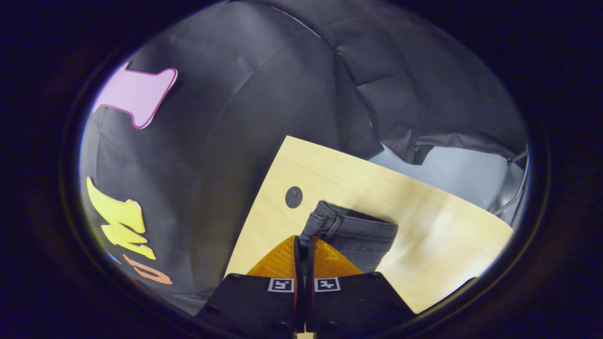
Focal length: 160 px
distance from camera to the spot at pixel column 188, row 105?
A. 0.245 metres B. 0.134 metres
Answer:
A. 0.245 metres
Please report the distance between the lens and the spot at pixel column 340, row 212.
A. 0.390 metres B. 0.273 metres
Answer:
B. 0.273 metres
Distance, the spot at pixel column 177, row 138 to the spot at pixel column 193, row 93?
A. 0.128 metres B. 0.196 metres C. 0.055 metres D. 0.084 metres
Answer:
A. 0.128 metres
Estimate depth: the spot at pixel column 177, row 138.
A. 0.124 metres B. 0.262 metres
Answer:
B. 0.262 metres
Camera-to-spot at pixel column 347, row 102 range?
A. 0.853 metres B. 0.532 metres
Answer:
B. 0.532 metres
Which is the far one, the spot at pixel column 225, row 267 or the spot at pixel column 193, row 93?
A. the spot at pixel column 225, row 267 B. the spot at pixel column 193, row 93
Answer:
A. the spot at pixel column 225, row 267
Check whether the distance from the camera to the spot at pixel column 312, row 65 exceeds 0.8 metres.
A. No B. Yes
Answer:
A. No
